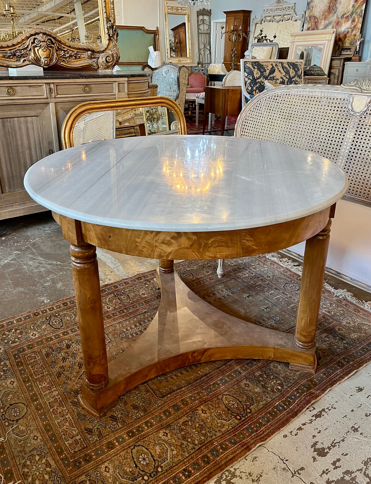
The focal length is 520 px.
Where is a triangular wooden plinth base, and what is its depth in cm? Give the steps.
Position in the image: (189, 343)
Edges: (83, 384), (290, 334)
Span in the image = √((290 − 83)² + (384 − 334)²) = 213 px
True span ≈ 76.7 cm
Depth = focal length × true span ÷ span in the image = 520 × 76.7 ÷ 213 = 187.2 cm
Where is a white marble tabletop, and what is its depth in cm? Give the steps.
Position in the image: (184, 183)
Edges: (24, 183), (347, 183)
Span in the image = 347 − 24 = 323 px
True span ≈ 93.5 cm
Depth = focal length × true span ÷ span in the image = 520 × 93.5 ÷ 323 = 150.5 cm
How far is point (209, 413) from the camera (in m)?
1.65
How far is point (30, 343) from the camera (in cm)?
196.0
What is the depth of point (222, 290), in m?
2.34
